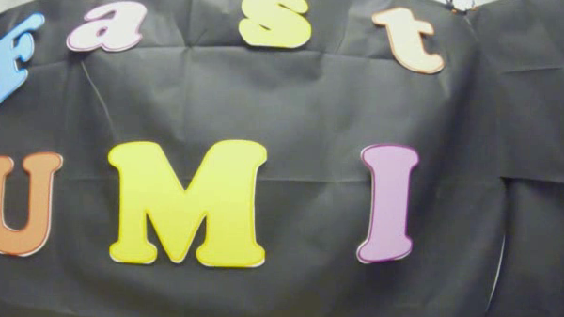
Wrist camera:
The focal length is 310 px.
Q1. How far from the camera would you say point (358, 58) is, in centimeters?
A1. 80.5 centimeters.

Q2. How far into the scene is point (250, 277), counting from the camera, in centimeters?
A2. 60.1 centimeters.

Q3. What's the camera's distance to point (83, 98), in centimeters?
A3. 64.6 centimeters.

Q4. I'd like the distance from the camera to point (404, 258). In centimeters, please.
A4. 67.0 centimeters.

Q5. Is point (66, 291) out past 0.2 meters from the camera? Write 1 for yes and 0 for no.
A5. 1

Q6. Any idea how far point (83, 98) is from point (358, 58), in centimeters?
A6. 74.3 centimeters.

